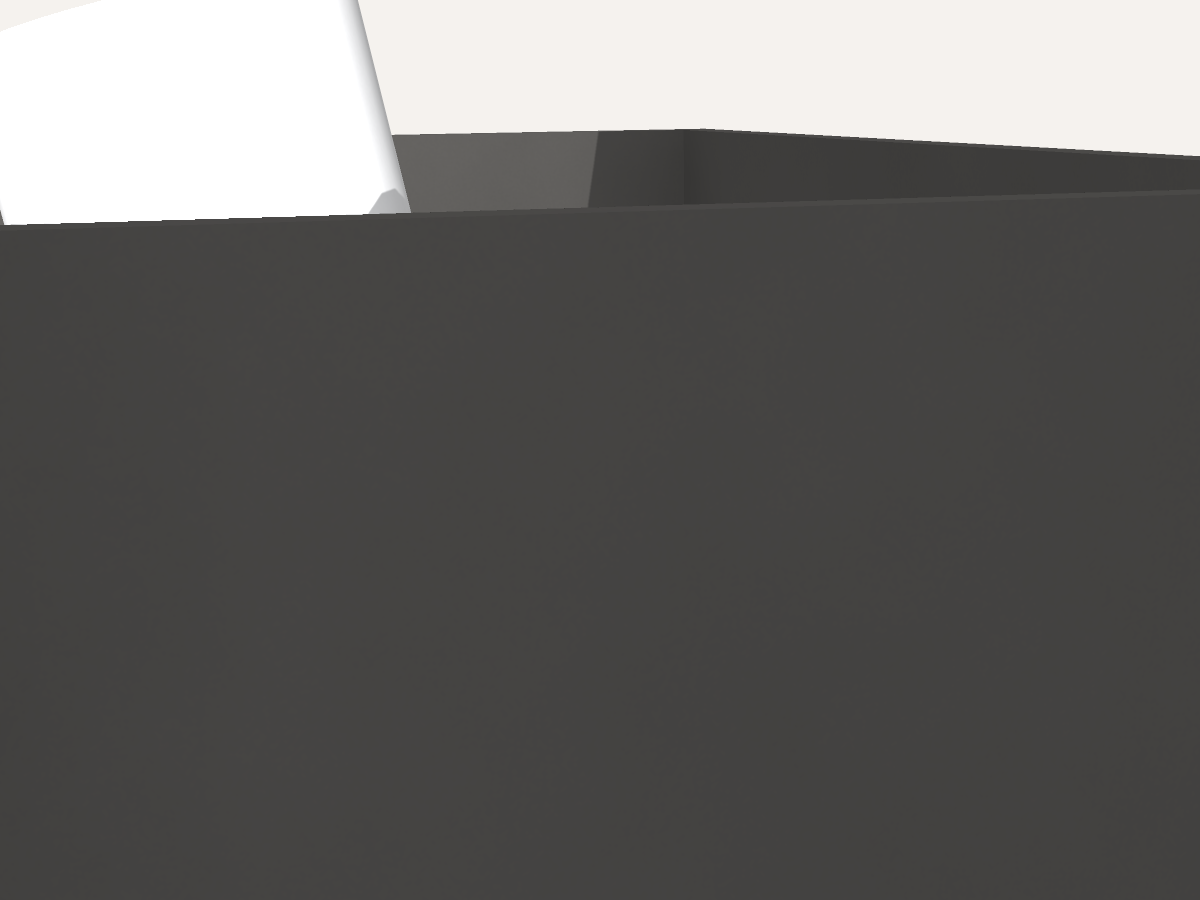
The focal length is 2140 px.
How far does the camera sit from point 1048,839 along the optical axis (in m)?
0.273

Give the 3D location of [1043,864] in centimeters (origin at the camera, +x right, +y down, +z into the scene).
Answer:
(5.7, 5.3, 27.4)

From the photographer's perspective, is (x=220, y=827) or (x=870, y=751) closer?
(x=220, y=827)

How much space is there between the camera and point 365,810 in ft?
0.810

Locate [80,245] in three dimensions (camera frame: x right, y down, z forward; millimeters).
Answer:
(-55, -22, 228)

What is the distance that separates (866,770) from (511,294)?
2.95 inches

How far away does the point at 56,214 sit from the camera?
44.9 cm

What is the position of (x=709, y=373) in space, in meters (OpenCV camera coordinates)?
(0.013, -0.009, 0.250)

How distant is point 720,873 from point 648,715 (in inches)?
0.89

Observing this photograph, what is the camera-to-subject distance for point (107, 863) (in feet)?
0.786

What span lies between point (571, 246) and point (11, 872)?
93 millimetres

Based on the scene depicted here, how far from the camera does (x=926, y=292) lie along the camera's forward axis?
10.09 inches

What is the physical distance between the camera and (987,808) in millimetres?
270

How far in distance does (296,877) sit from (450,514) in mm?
45

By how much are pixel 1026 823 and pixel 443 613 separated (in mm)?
82

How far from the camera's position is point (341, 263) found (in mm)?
236

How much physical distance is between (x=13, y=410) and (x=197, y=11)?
0.228 meters

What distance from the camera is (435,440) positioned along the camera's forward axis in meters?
0.242

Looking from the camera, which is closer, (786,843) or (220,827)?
(220,827)

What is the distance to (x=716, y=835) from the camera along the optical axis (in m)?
0.260
